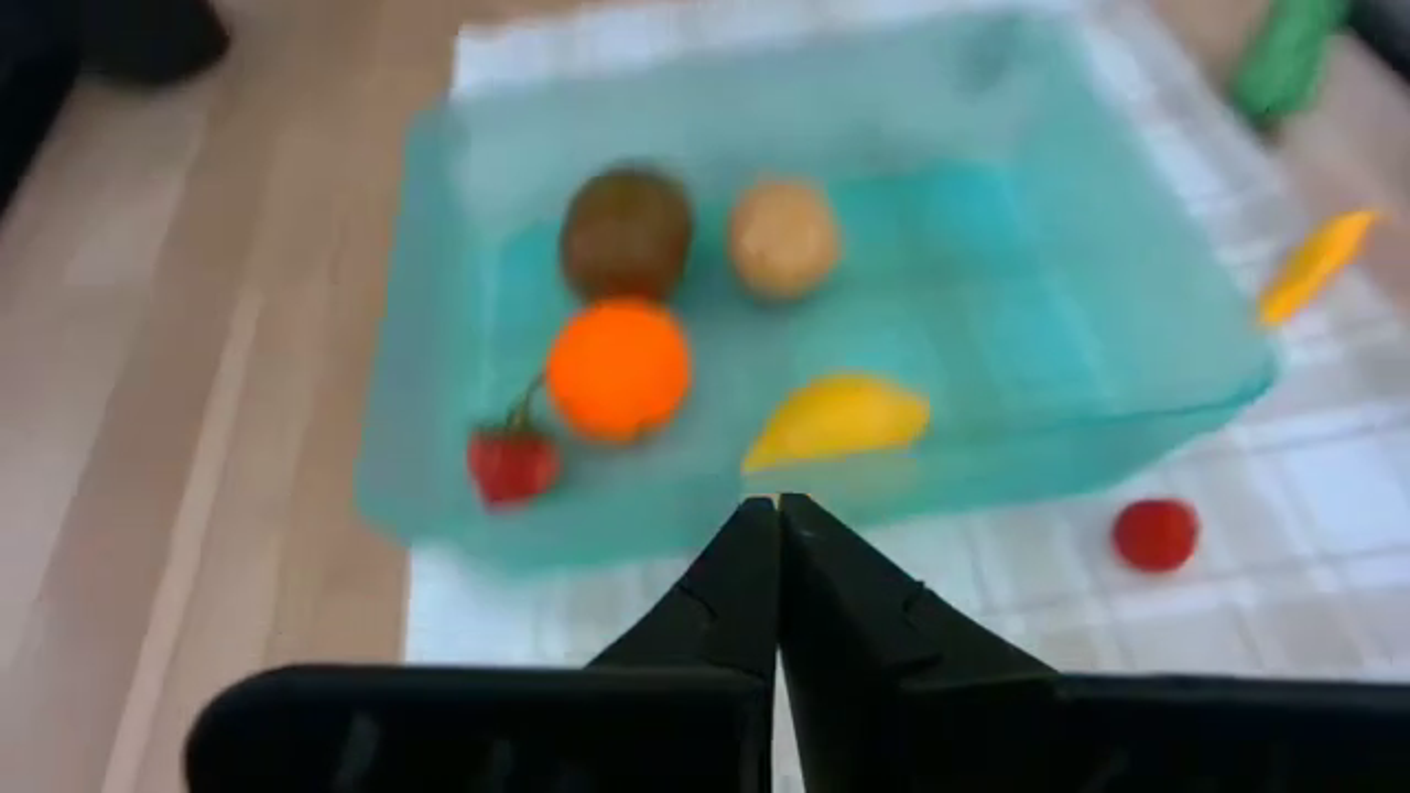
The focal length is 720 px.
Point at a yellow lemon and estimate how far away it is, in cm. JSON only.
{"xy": [849, 415], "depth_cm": 22.2}
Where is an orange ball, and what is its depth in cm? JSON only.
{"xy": [620, 355], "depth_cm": 24.6}
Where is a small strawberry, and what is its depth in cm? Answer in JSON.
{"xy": [512, 454], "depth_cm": 23.9}
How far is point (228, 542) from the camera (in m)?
0.266
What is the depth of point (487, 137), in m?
0.297
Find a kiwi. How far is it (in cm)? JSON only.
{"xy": [628, 227], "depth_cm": 26.6}
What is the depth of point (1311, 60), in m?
0.311
